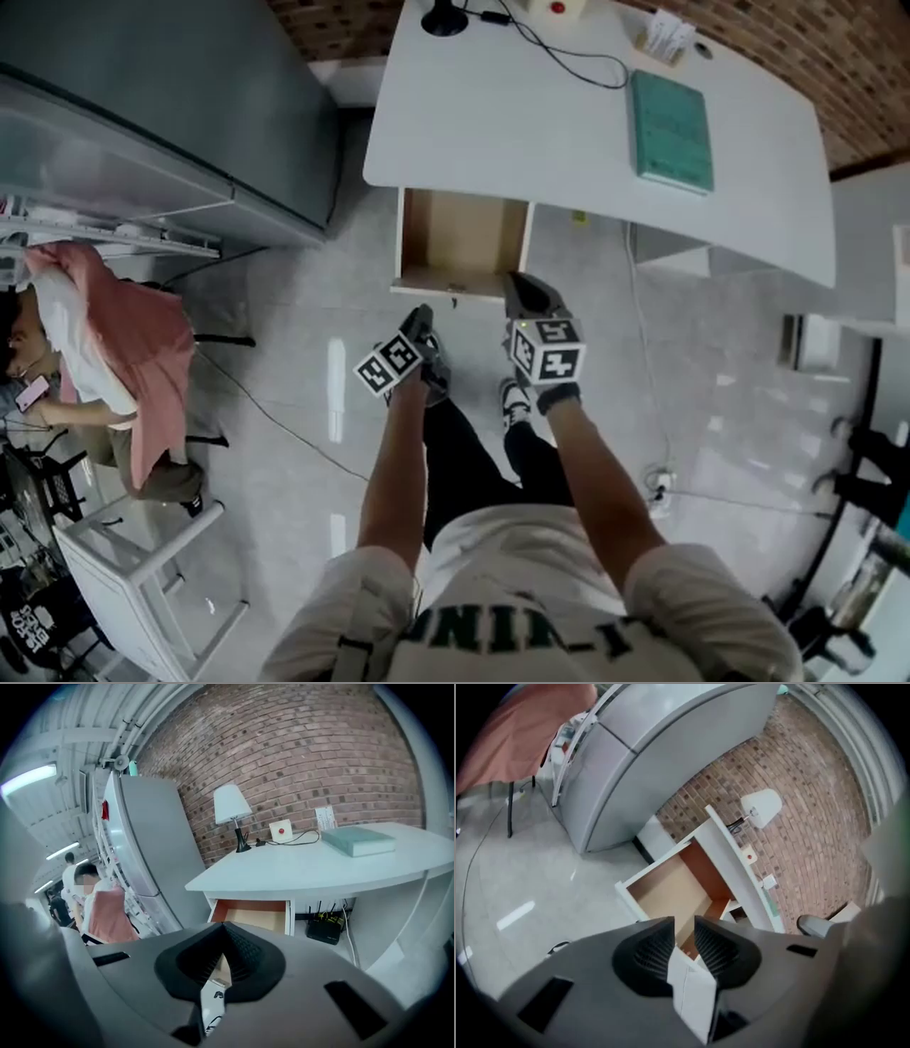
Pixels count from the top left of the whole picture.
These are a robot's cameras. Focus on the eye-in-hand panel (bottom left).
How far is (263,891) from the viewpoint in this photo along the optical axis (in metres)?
0.29

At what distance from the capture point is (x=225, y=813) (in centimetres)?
48.5

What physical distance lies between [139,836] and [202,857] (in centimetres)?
60.0

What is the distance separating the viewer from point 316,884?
160 millimetres

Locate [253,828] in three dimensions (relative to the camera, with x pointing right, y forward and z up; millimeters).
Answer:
(195, 725, 287)

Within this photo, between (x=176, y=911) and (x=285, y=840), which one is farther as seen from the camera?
(x=176, y=911)

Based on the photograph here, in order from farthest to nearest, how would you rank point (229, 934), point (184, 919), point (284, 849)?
point (184, 919) → point (284, 849) → point (229, 934)

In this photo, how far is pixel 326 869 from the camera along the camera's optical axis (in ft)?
0.59

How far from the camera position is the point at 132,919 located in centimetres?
153.4

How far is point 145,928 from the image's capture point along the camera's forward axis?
4.349 ft

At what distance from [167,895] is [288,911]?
660 millimetres

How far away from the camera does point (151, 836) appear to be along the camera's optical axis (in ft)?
1.90

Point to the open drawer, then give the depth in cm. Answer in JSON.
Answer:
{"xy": [252, 915], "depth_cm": 42.3}

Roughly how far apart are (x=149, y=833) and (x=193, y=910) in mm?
625

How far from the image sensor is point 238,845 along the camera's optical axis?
0.60 meters

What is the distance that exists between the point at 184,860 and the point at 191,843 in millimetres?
171

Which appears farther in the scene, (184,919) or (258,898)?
(184,919)

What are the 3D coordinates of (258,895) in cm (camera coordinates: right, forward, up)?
(9.5, 29.7, -7.6)
